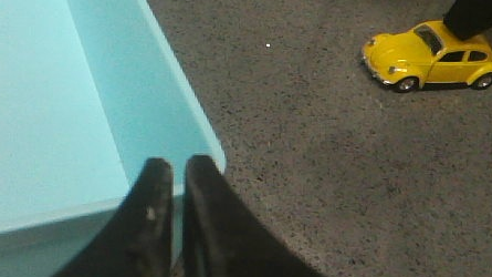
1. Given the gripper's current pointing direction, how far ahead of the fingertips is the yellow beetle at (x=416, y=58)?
Roughly 0.285 m ahead of the tips.
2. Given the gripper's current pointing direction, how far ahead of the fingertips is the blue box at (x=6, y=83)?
Roughly 0.233 m ahead of the tips.
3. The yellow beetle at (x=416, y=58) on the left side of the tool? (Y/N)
N.
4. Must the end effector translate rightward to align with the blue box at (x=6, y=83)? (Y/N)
N.
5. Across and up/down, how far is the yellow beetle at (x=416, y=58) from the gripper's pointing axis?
Move 0.182 m right and 0.065 m down.
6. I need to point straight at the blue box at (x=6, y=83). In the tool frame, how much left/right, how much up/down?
It's 0.108 m left and 0.063 m down.
